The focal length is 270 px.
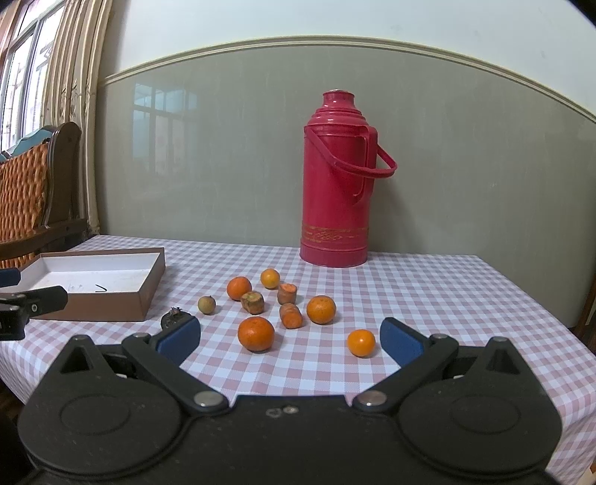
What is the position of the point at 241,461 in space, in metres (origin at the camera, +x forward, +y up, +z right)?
(0.038, -0.037, -0.009)

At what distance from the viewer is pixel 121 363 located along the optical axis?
75 millimetres

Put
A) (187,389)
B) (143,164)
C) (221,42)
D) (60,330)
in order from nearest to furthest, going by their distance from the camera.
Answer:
(187,389), (60,330), (221,42), (143,164)

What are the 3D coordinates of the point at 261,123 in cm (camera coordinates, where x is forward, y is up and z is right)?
(66.0, 33.2, -7.6)

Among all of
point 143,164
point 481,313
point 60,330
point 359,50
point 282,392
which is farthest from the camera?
point 143,164

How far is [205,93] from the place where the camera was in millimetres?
655

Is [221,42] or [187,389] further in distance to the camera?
[221,42]

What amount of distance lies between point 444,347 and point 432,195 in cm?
67.0

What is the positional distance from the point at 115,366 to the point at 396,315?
383 mm

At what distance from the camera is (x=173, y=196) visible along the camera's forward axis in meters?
0.76

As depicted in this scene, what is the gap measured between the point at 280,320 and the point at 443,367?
31.5 cm

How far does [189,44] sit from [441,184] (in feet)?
2.75

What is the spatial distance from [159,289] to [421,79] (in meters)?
0.77

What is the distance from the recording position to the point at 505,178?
1.926 ft

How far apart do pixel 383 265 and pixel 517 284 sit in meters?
0.52

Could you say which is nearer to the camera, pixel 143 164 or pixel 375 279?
pixel 375 279

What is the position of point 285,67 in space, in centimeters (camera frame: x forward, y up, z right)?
(60.7, 48.0, -1.3)

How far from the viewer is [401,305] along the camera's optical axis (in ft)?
1.35

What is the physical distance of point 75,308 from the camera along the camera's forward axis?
312 mm

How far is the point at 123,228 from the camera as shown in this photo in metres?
0.82

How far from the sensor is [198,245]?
697 mm

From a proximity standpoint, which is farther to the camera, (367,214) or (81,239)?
(81,239)

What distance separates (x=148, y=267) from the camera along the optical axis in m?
0.52
